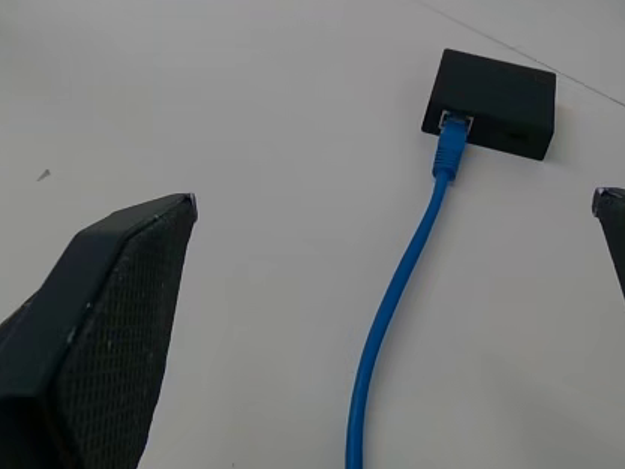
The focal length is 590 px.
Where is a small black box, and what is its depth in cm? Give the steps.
Pixel: (505, 98)
Opposite edges: (434, 89), (553, 118)
Size in the image = √((553 - 434)² + (118 - 89)²) = 122 px
Actual size ≈ 5.4 cm
Distance = focal length · actual size / size in the image = 590 · 5.4 / 122 = 26.1 cm
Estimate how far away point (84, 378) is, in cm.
6.1
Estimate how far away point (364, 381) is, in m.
0.176
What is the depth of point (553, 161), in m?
0.267
